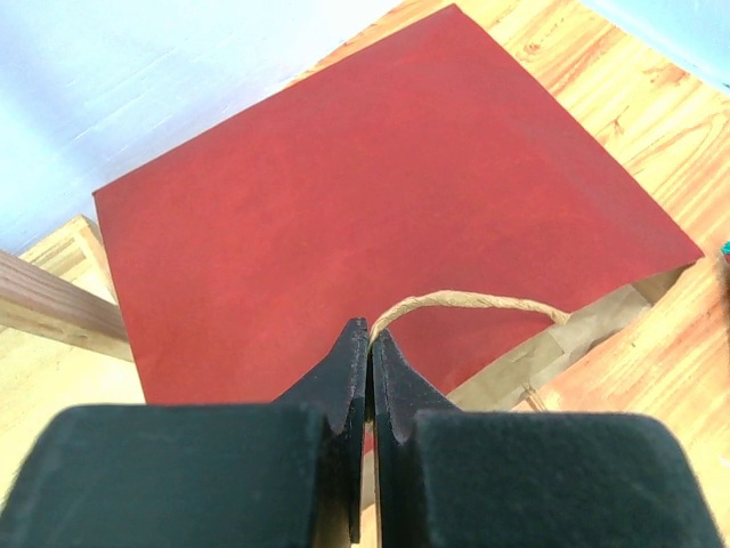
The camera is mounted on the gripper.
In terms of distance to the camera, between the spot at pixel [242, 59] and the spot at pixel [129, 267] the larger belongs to the spot at pixel [242, 59].
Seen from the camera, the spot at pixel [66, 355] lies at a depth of 39 cm.
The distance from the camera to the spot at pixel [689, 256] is 22 cm.
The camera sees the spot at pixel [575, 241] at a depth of 23 cm.
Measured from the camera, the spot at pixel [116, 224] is 29 cm away.
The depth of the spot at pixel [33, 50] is 31 cm.
